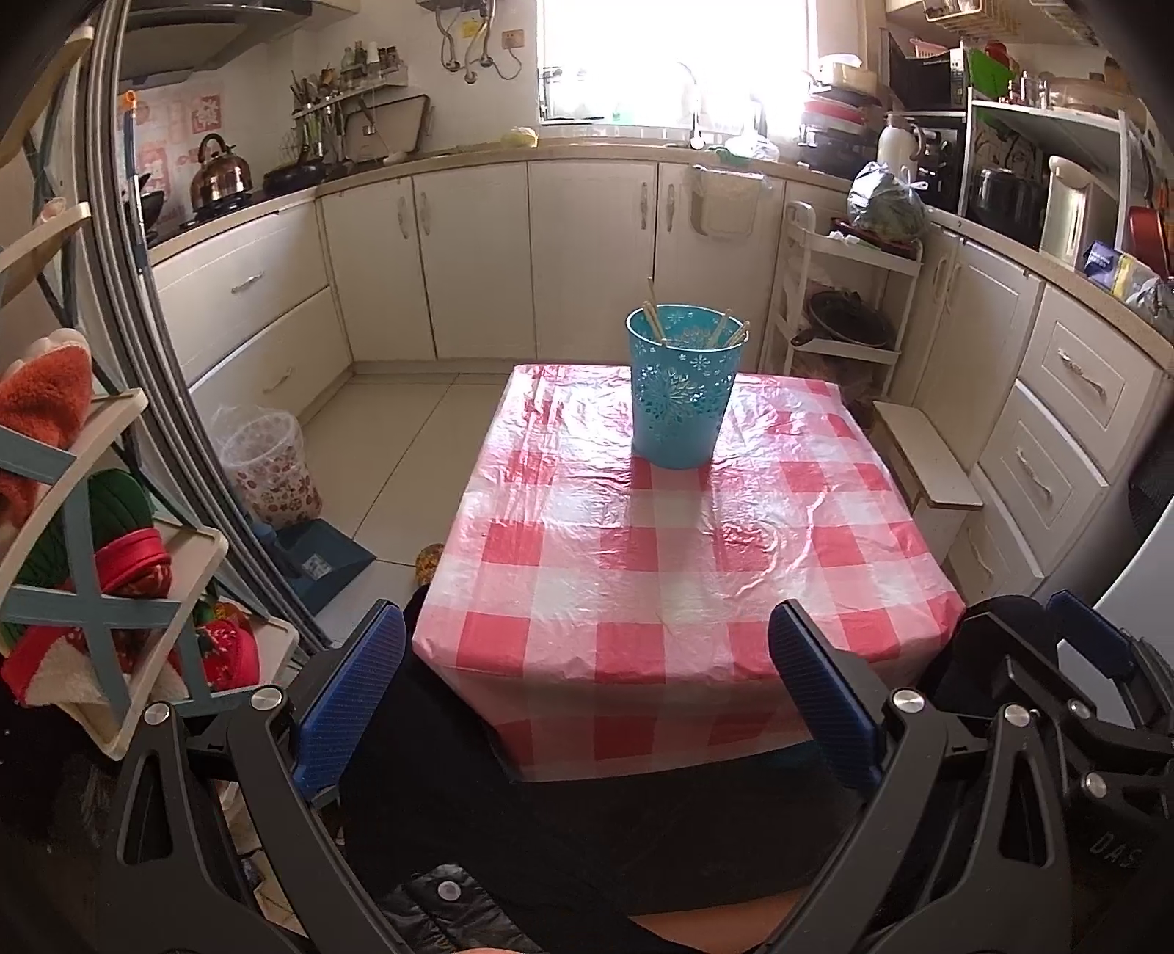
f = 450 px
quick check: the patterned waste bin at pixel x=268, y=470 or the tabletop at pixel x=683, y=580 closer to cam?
the tabletop
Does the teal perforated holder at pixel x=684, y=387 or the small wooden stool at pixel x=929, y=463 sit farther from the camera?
the small wooden stool
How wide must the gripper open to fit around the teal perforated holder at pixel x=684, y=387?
0.109 m
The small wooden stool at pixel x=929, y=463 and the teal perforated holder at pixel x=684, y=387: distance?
0.754 m
